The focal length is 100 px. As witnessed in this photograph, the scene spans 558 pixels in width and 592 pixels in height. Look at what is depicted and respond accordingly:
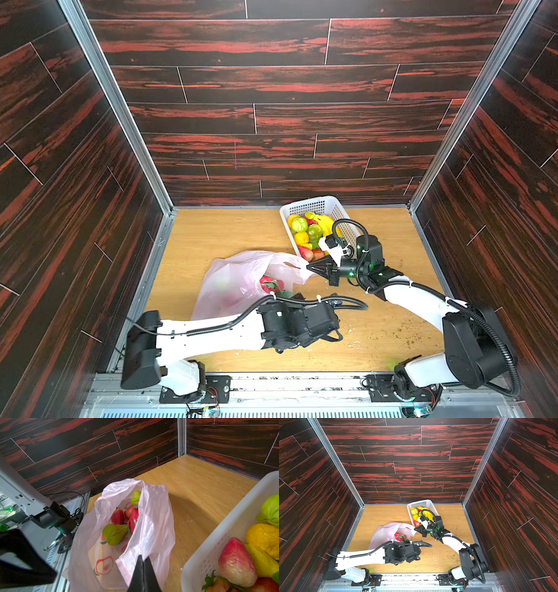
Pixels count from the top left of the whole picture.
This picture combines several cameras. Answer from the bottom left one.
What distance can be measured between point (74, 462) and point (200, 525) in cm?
71.1

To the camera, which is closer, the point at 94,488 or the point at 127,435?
the point at 127,435

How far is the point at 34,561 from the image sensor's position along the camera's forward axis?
10.5cm

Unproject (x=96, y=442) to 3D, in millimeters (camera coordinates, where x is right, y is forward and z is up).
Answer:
(-265, 562, 330)

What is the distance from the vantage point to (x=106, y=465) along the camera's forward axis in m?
0.64

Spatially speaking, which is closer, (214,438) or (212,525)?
(212,525)

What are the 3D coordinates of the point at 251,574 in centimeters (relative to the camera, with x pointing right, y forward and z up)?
(16.1, 14.4, -9.8)

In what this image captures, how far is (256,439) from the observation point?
1.091 feet

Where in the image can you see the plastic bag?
(155, 523)

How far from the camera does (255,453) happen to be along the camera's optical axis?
35.2 centimetres

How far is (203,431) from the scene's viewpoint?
1.687 feet

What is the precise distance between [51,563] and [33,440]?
0.55 metres

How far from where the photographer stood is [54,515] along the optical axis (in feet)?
1.17

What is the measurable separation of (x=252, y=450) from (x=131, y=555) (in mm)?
539

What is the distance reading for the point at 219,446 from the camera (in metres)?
0.47

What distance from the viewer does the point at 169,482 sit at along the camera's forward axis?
0.50 meters

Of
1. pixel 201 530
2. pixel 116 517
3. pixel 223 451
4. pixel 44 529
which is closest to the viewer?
pixel 201 530

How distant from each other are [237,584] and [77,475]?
790 mm
